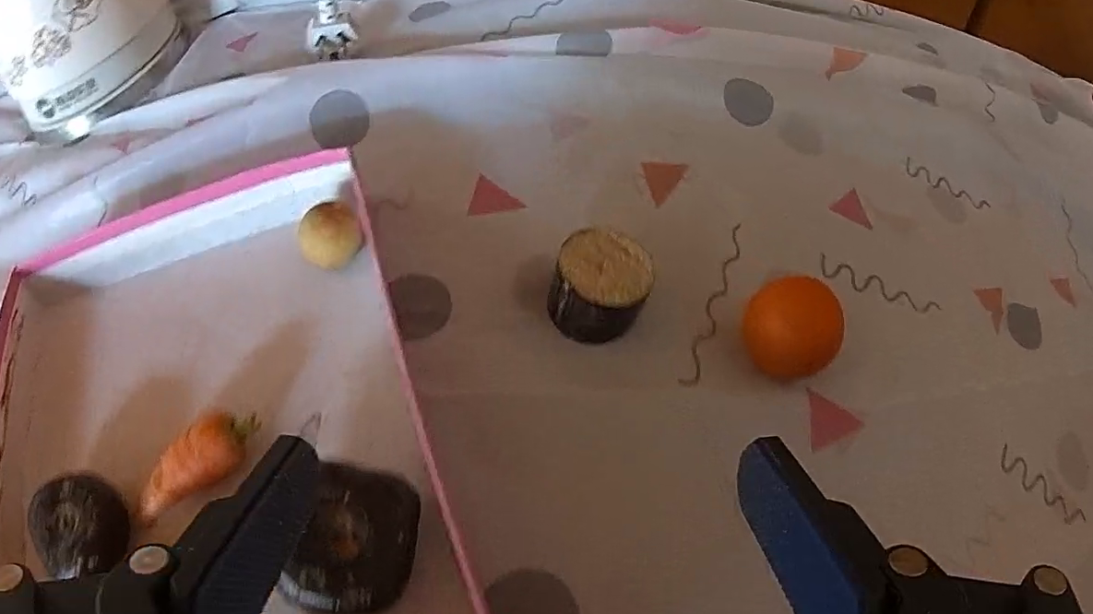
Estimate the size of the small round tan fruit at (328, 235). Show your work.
Actual size ≈ 2.7 cm
Edge pixels: (318, 204), (340, 268)
Apparent size = √((340 - 318)² + (268 - 204)²) = 68 px
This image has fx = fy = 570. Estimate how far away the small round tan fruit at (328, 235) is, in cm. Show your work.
Distance = focal length × actual size / apparent size = 570 × 2.7 / 68 = 22.6 cm
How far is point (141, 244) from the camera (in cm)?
21.4
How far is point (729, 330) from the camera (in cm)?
21.6
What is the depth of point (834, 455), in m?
0.183
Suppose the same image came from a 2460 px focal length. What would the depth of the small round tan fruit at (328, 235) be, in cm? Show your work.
Distance = focal length × actual size / apparent size = 2460 × 2.7 / 68 = 97.7 cm
